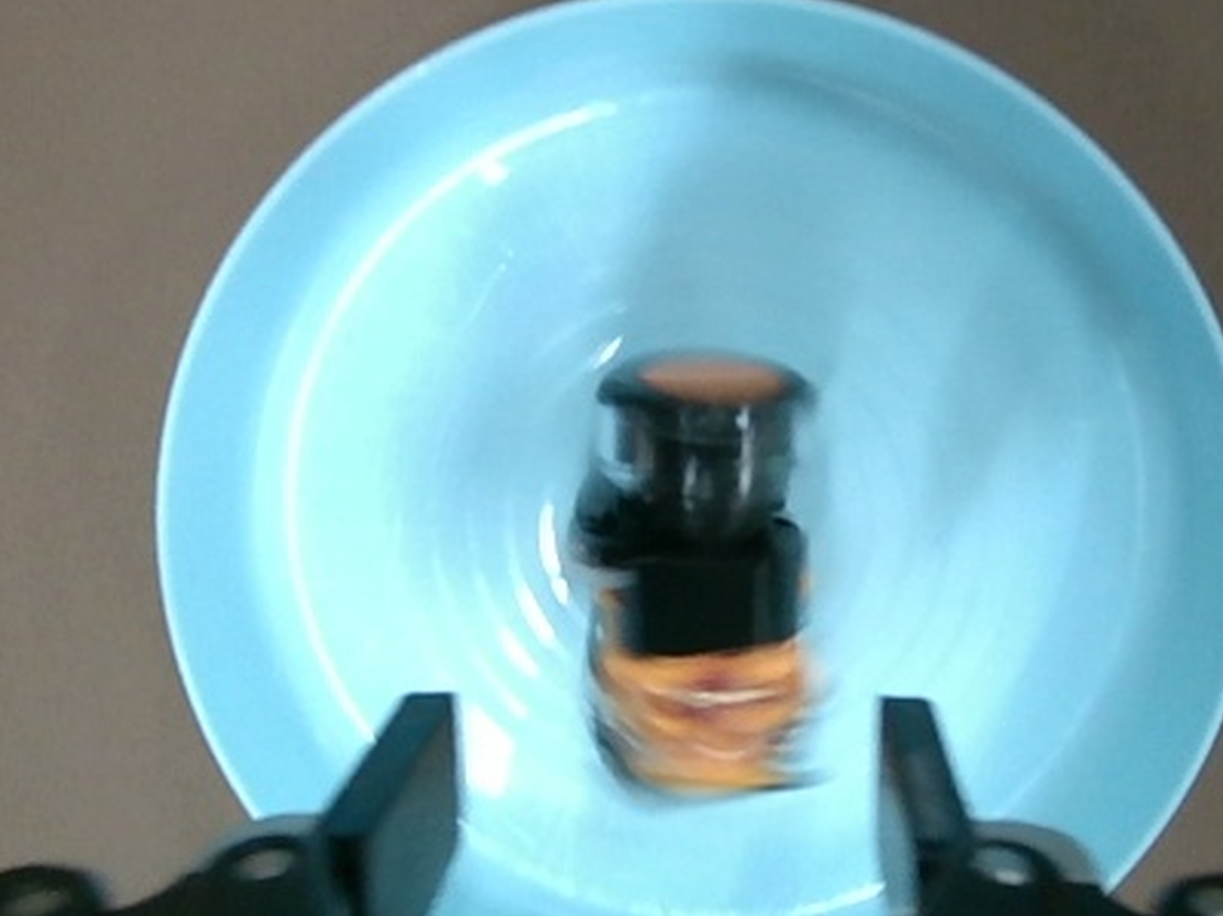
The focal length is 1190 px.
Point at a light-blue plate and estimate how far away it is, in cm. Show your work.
Position in the image: (1037, 335)
Opposite edges: (229, 777), (1174, 244)
Size in pixels = sqrt((1174 - 229)^2 + (777 - 244)^2) = 1085 px
True size: about 18.4 cm
Distance from the camera = focal length * true size / size in pixels = 1190 * 18.4 / 1085 = 20.2 cm
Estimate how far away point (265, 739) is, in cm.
21.0
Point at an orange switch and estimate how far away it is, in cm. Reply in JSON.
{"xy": [700, 580], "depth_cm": 19.4}
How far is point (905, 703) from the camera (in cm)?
15.6
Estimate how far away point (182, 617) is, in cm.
20.3
